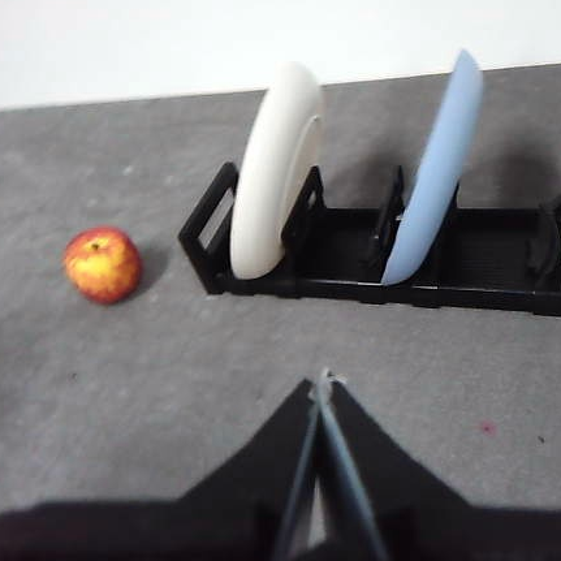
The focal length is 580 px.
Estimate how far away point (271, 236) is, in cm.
47.7
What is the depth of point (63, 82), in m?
0.948
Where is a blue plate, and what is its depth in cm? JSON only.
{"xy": [448, 146], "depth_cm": 38.8}
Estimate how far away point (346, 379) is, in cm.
47.7
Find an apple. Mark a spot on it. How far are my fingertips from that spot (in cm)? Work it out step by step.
Where the fingertips would meet: at (326, 391), depth ≈ 13.4 cm
Apple: at (103, 266), depth ≈ 56.5 cm
Ahead = object depth - fingertip depth = 56.5 - 13.4 = 43.1 cm
Right of the fingertips ≈ -21.4 cm
Down from the fingertips ≈ -3.7 cm
Straight-line distance = sqrt(ahead^2 + right^2 + down^2) = sqrt(43.1^2 + (-21.4)^2 + (-3.7)^2) = 48.3 cm
